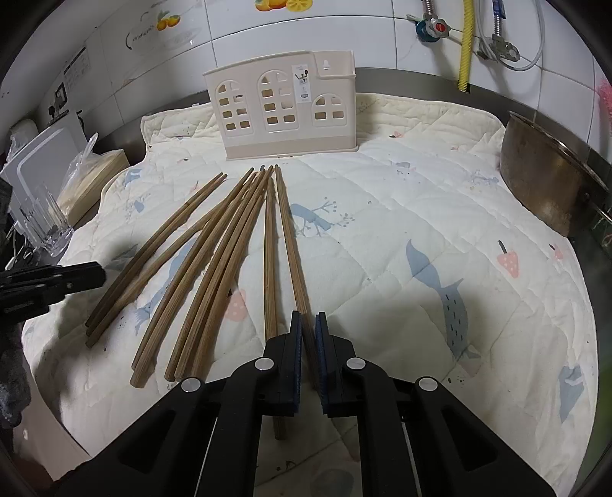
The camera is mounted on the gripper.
<question>Do you think the beige utensil holder at 283,111 or the single chopstick at 289,237 is closer to the camera?
A) the single chopstick B) the beige utensil holder</question>
<answer>A</answer>
<question>Do you think the spot at 493,268 or the spot at 303,65 is closer to the camera?
A) the spot at 493,268 B) the spot at 303,65</question>
<answer>A</answer>
<question>Do you think the spot at 415,184 or the spot at 374,279 is closer to the camera?
A) the spot at 415,184 B) the spot at 374,279</question>
<answer>B</answer>
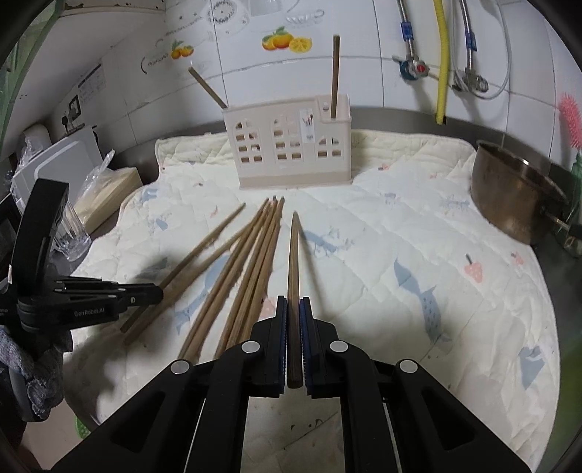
<question>Do you think the holder at 291,151 or the spot at 378,320 is closer to the camera?
A) the spot at 378,320 B) the holder at 291,151</question>
<answer>A</answer>
<question>Do you think the spot at 180,175 or the spot at 313,82 is closer to the camera?
A) the spot at 313,82 B) the spot at 180,175</question>
<answer>A</answer>
<question>Do you think the spot at 237,234 or the spot at 125,117 is closer to the camera?
A) the spot at 125,117 B) the spot at 237,234</question>
<answer>B</answer>
